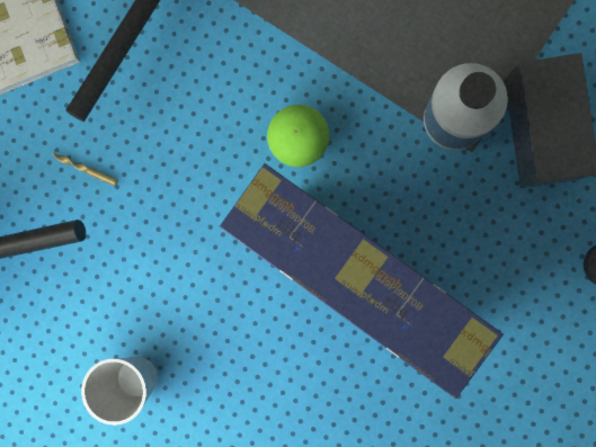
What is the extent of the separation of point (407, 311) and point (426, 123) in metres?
0.327

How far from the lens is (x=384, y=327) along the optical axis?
529mm

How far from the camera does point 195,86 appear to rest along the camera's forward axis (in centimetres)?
85.2

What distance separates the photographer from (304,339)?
2.743ft

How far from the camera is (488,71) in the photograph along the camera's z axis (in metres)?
0.704

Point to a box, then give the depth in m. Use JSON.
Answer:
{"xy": [551, 121], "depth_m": 0.739}

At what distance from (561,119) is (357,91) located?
21.6cm

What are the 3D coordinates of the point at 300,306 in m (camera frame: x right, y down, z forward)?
(0.002, 0.091, 0.837)

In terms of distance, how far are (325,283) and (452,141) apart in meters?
0.294

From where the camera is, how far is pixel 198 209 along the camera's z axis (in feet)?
2.785

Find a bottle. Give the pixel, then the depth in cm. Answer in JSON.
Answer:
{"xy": [464, 106], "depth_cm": 68.4}

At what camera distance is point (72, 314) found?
0.858 metres

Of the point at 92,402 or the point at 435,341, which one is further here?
the point at 92,402

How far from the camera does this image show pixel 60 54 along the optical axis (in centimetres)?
84.9

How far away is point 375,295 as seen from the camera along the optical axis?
1.738 ft

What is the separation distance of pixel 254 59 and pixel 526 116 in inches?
11.73

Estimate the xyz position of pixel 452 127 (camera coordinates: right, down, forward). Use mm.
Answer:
(142, -88, 710)
